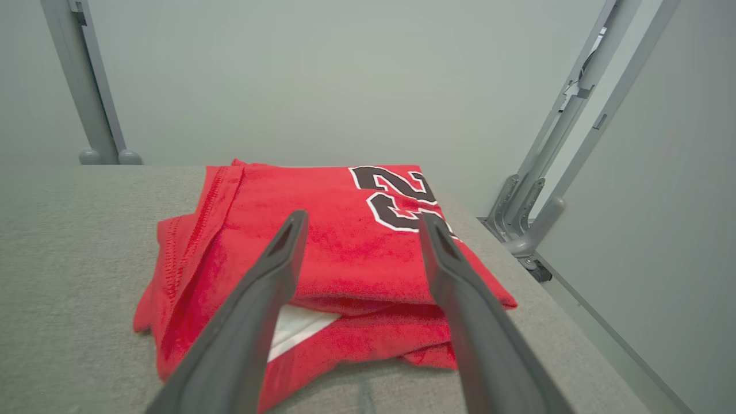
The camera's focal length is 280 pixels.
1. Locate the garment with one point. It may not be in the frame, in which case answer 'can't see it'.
(333, 196)
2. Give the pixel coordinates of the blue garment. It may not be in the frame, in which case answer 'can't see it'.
can't see it
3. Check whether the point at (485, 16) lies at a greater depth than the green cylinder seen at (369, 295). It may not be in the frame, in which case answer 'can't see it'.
can't see it
